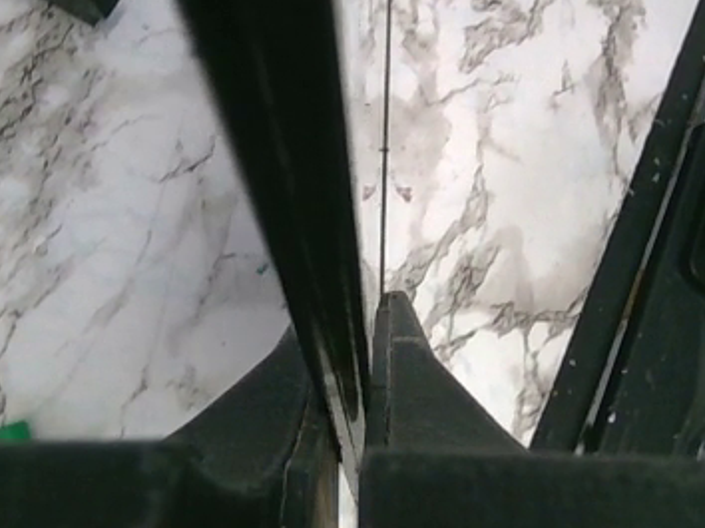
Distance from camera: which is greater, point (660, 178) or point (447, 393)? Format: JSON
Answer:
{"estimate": "point (660, 178)"}
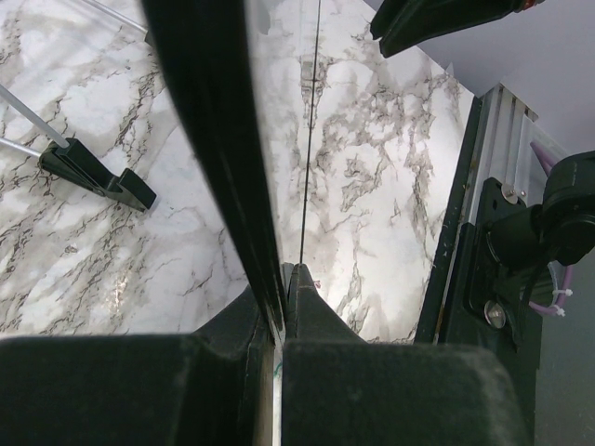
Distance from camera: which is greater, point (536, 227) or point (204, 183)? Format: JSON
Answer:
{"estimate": "point (536, 227)"}
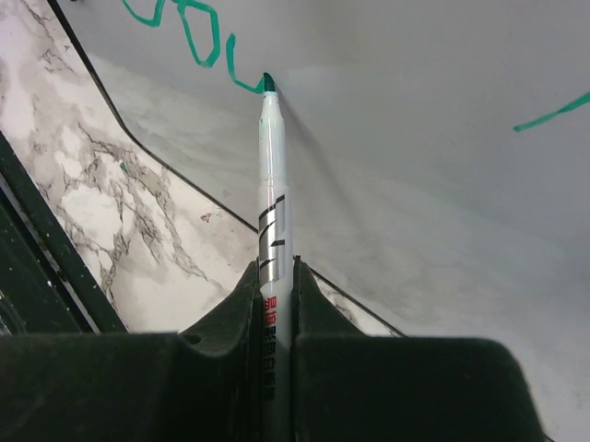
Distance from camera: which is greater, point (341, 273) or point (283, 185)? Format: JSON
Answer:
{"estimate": "point (341, 273)"}
